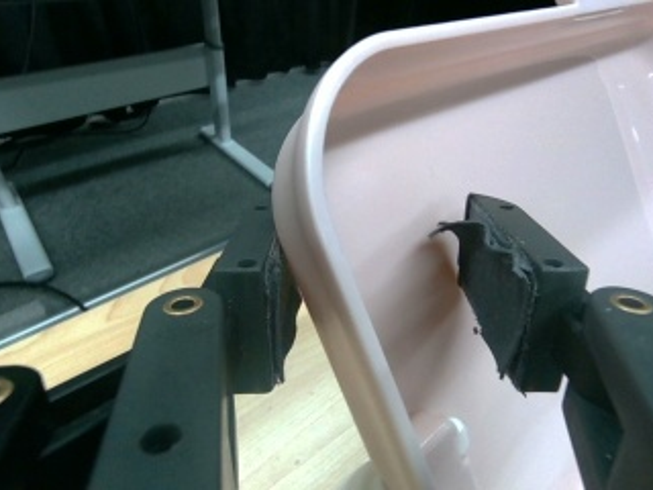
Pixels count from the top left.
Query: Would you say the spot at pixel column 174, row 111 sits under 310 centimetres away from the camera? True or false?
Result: true
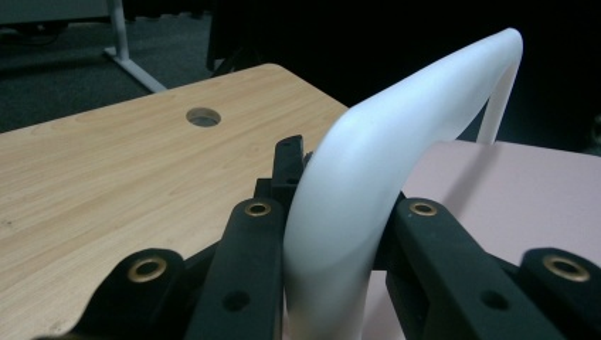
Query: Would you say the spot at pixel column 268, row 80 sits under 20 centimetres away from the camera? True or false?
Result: false
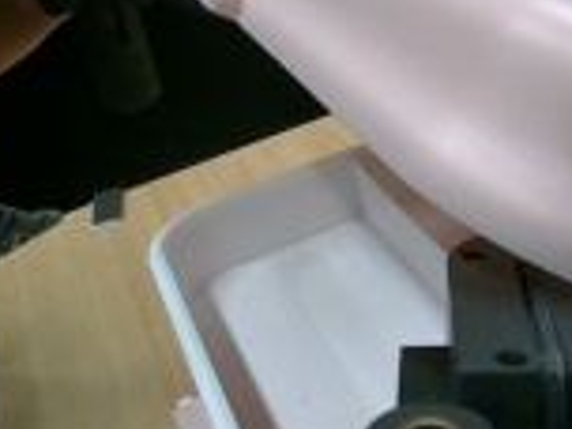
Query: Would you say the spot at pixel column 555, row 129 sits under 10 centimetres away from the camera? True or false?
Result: true
